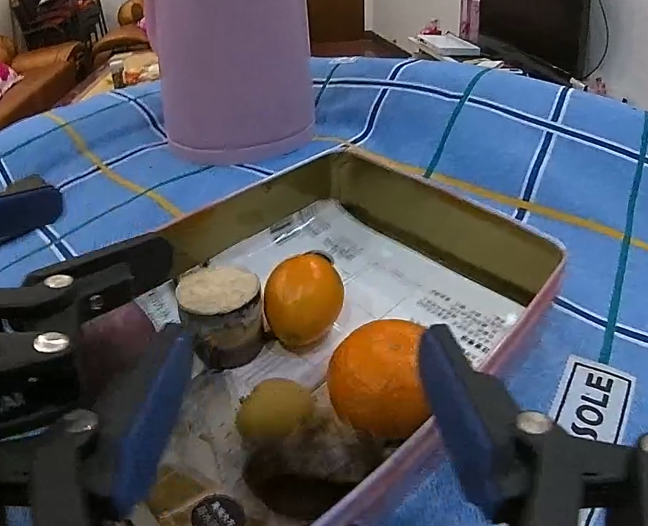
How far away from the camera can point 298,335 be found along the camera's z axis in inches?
7.49

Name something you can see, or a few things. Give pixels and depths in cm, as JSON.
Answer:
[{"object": "tall pink kettle", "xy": [227, 19], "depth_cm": 28.9}, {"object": "cut stub", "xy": [218, 297], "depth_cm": 17.7}, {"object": "small yellow fruit", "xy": [275, 407], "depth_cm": 15.7}, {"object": "dark brown fruit", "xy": [298, 480], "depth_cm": 14.9}, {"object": "pink tin tray", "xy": [533, 312], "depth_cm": 15.8}]

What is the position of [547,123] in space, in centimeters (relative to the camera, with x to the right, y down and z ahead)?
(17.8, -10.5, 31.1)

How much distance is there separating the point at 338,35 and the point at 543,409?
4493 millimetres

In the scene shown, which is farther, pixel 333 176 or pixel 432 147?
pixel 432 147

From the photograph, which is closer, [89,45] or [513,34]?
[513,34]

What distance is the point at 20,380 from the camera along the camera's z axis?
0.076 metres

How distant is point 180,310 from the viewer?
0.175 meters

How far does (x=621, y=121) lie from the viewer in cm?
28.9

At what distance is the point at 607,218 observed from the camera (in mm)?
260

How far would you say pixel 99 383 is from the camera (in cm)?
13.7

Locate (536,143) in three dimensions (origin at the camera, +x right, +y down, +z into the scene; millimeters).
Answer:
(161, -86, 305)

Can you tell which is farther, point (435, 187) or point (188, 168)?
point (188, 168)

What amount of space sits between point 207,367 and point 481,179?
0.229 meters

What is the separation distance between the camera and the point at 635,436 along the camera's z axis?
0.491 ft

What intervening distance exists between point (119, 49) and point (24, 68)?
0.745 metres

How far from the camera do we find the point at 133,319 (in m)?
0.160

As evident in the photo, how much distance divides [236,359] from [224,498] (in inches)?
2.44
